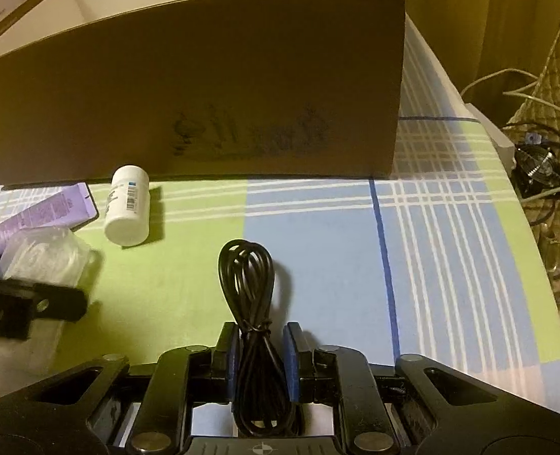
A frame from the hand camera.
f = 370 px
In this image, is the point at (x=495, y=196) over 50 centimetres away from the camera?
no
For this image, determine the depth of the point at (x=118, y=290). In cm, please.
20 centimetres or so.
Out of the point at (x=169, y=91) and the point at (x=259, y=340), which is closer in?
The point at (x=259, y=340), it seems.
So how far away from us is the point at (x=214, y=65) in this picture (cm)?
Maybe 17 centimetres.
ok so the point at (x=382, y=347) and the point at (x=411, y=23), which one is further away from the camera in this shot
The point at (x=411, y=23) lies farther out.
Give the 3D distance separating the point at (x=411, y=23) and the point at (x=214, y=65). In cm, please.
Best guess: 27 centimetres.
